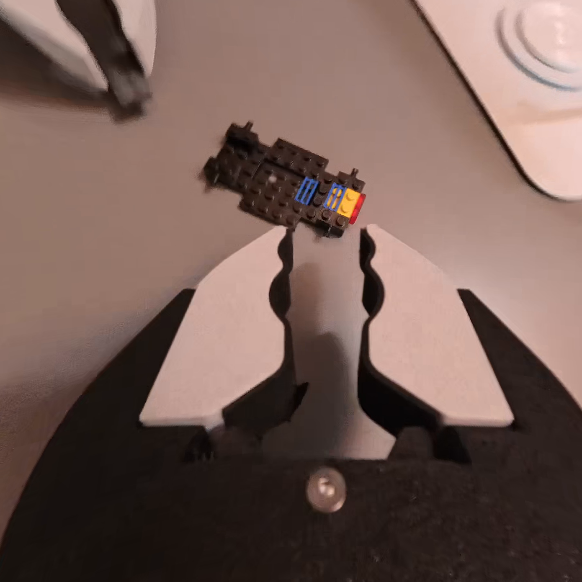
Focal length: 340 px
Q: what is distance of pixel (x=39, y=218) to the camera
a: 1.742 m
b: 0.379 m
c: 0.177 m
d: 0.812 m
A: c
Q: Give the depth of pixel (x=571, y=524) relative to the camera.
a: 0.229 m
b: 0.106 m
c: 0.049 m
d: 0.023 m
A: c
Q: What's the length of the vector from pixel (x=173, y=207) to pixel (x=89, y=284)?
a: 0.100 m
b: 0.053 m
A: b
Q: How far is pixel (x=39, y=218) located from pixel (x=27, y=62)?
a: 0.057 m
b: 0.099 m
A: b
